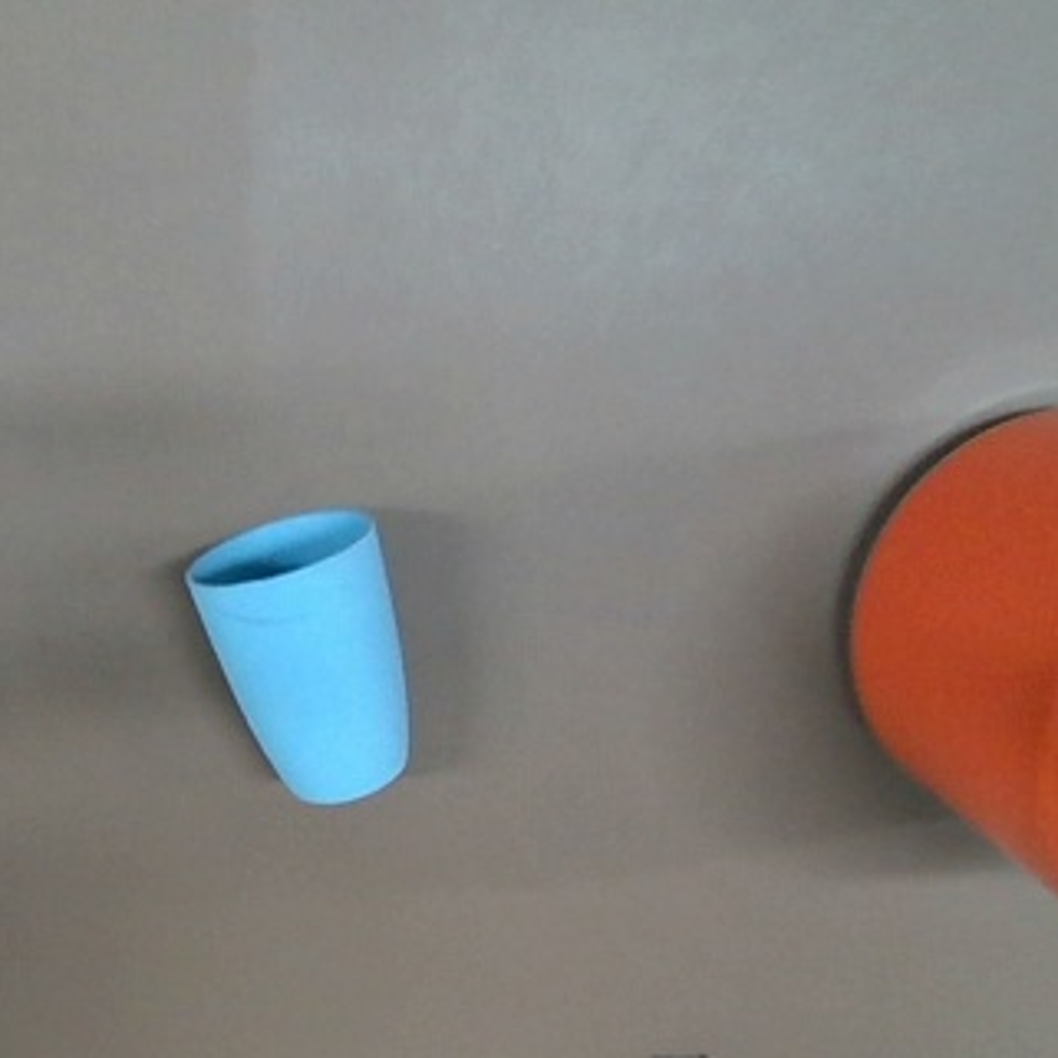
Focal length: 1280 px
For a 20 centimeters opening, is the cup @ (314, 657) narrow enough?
yes
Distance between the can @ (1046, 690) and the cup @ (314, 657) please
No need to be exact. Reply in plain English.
About 25 centimeters apart.
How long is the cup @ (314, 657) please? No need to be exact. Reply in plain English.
It measures roughly 12 centimeters.
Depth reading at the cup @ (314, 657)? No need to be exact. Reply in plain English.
49 centimeters, roughly.
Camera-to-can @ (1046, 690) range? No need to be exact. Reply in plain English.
Somewhere near 40 centimeters.
